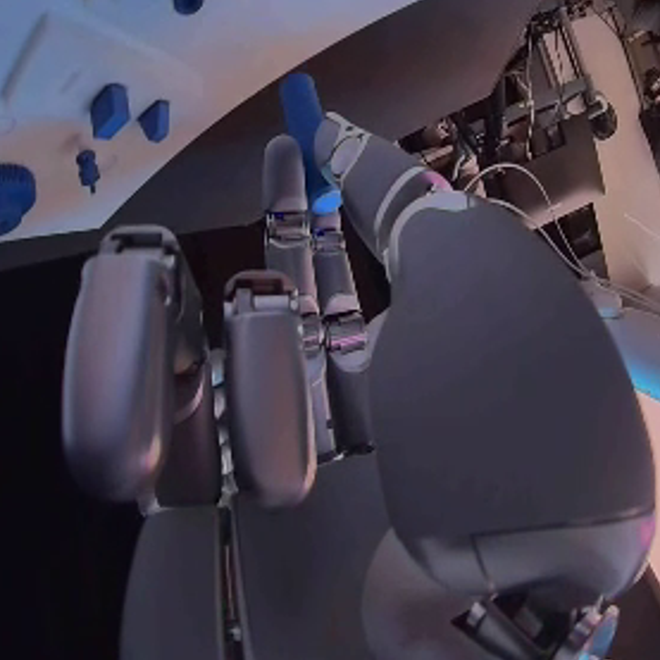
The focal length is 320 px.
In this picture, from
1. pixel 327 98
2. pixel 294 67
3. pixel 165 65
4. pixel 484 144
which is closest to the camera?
pixel 165 65

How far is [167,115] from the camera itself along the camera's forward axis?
0.18 m

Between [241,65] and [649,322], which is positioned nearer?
[241,65]

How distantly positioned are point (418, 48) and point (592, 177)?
4.481 ft

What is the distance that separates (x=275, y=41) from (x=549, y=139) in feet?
4.81

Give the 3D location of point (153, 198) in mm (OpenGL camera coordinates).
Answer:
(-204, 109, -327)

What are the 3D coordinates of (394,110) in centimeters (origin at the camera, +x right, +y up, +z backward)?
(8.8, 25.6, -41.5)

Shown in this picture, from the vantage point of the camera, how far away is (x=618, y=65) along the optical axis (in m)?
1.56

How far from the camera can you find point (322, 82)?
0.850 ft

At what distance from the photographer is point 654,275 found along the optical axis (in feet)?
6.55

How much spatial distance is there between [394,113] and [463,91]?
0.14m

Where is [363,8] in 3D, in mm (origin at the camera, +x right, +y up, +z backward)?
(16, 175, -173)

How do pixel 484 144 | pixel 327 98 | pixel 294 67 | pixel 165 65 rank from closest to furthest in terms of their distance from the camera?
1. pixel 165 65
2. pixel 294 67
3. pixel 327 98
4. pixel 484 144

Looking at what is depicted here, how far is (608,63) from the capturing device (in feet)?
5.25

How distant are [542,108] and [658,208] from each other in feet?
7.17

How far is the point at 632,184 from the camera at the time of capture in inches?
73.05

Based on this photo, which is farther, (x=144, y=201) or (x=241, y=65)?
(x=144, y=201)

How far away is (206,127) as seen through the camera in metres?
0.24

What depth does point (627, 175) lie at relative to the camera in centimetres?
185.0

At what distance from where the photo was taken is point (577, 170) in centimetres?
106.0

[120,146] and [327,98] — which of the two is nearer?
[120,146]

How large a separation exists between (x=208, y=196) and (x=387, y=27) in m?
0.30

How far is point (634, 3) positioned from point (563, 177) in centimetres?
140.5
